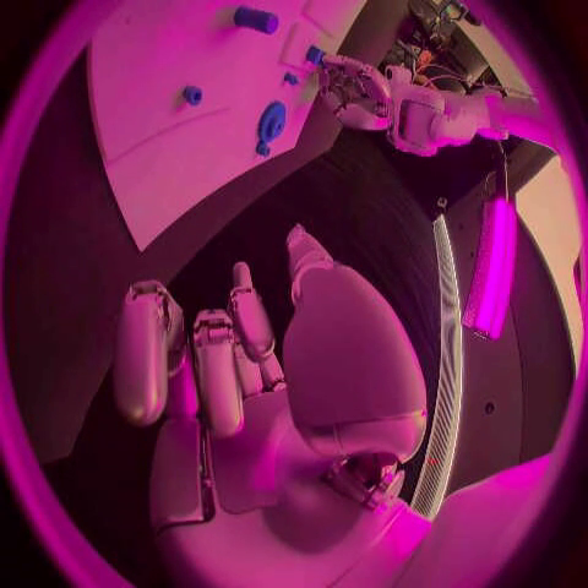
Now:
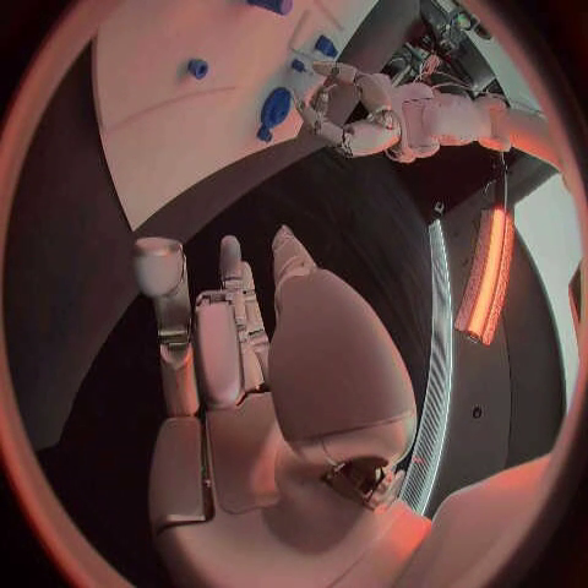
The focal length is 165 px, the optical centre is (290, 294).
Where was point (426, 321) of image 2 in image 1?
[435, 319]
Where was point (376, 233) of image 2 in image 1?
[380, 234]
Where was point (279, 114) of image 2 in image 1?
[276, 128]
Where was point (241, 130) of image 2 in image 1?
[240, 147]
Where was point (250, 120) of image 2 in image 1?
[247, 137]
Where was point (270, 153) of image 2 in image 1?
[269, 166]
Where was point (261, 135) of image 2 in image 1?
[259, 150]
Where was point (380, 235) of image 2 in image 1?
[384, 236]
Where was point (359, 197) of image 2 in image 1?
[361, 200]
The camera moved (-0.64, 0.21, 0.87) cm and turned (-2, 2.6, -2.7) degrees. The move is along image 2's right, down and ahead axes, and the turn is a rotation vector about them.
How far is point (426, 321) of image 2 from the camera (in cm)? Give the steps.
In image 1: (435, 319)
Lens distortion: too large to triangulate
Estimated depth ≈ 135.5 cm
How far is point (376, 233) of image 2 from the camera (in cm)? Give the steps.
In image 1: (380, 234)
Lens distortion: too large to triangulate
Estimated depth ≈ 129.4 cm
